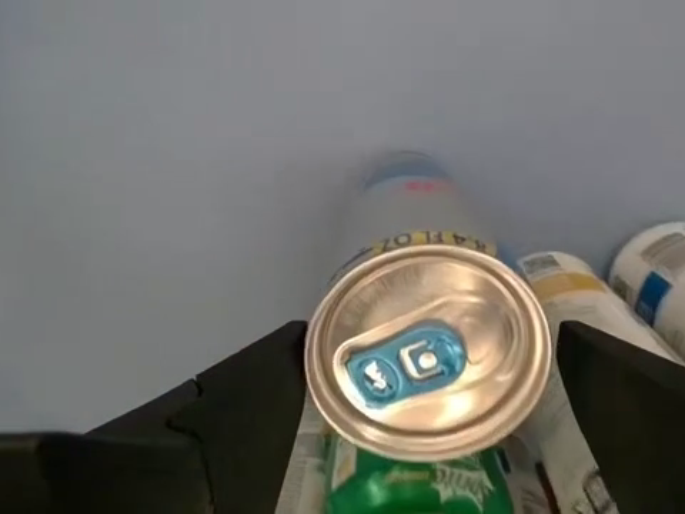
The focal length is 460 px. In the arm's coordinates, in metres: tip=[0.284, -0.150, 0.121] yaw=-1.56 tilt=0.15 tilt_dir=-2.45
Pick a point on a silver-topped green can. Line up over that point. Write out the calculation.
Silver-topped green can: pixel (428, 356)
Spot straight below the gripper: (435, 341)
Gap right in the image ≈ -0.004 m
Gap up in the image ≈ 0.005 m (as if seen from straight overhead; perspective puts the point's pixel below the landing spot)
Image right, in the arm's axes = (cos(yaw), sin(yaw)) = (cos(-1.56), sin(-1.56)) = (0.011, -1.000)
Image up, in the arm's axes = (-sin(yaw), cos(yaw)) = (1.000, 0.011)
Move = gap right * image right + gap up * image up = -0.004 * (0.011, -1.000) + 0.005 * (1.000, 0.011) = (0.005, 0.004) m
Goal = tip + move = (0.284, -0.150) + (0.005, 0.004) = (0.289, -0.146) m
Length of the move = sqrt(0.005^2 + 0.004^2) = 0.006 m
Lined up to begin with (within 0.02 m)? 0.006 < 0.02, so yes
